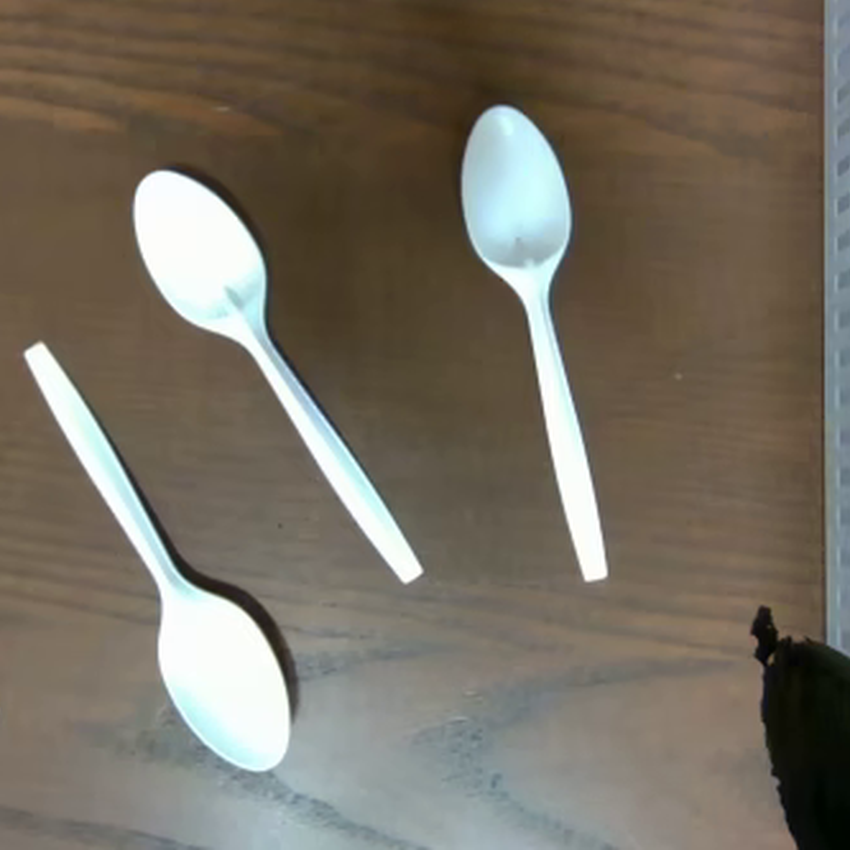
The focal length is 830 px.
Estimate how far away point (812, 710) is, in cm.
8.5
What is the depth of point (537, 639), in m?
0.29
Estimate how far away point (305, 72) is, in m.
0.31
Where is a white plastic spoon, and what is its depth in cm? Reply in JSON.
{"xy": [516, 197], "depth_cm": 29.4}
